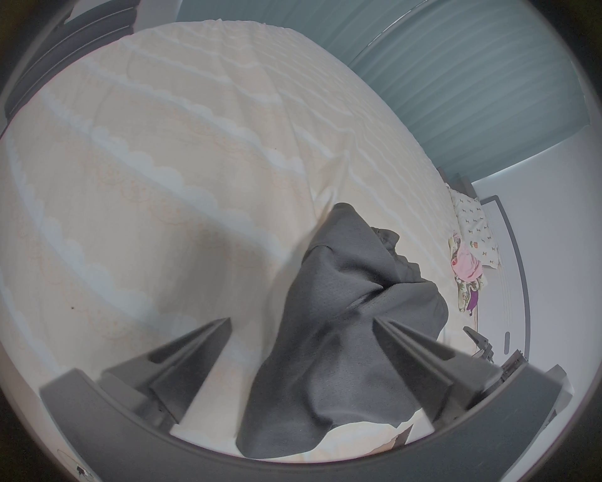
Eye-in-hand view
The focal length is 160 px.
How far off is the spot at [197, 227] from the spot at [350, 151]? (Unit: inches) Say it as you would aloud.
Nine inches

Tell me the distance from the viewpoint to the spot at [197, 227]. (Unit: inches) Say it as you would aloud.
Four inches

If I'm looking through this camera, how far away is the spot at [333, 247]? (Unit: inches) Say it as you would aloud.
Five inches

Which of these is closer to the viewer: the spot at [400, 162] or the spot at [348, 101]?
The spot at [348, 101]

